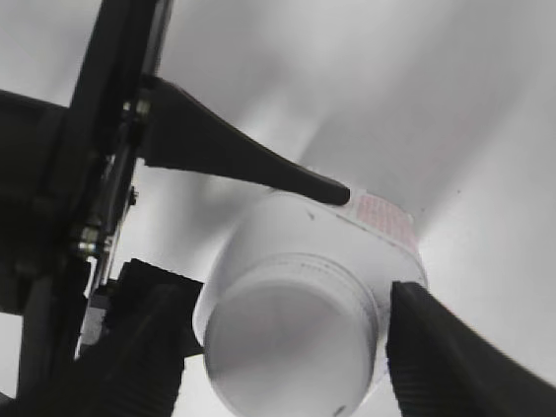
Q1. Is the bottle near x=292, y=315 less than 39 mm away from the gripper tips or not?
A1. Yes.

